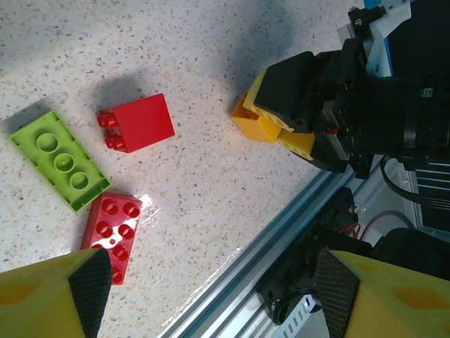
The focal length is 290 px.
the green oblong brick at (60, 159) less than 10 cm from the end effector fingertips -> No.
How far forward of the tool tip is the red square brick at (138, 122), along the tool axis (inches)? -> 4.7
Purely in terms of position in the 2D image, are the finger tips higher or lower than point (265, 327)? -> Higher.
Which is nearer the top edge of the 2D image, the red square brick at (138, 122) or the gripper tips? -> The red square brick at (138, 122).
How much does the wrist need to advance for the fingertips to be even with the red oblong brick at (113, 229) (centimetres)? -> 9.1
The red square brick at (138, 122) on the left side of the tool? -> Yes.
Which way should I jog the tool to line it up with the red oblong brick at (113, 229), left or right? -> left
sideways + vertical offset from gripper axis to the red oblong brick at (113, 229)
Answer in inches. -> 2.8 left, then 2.6 down
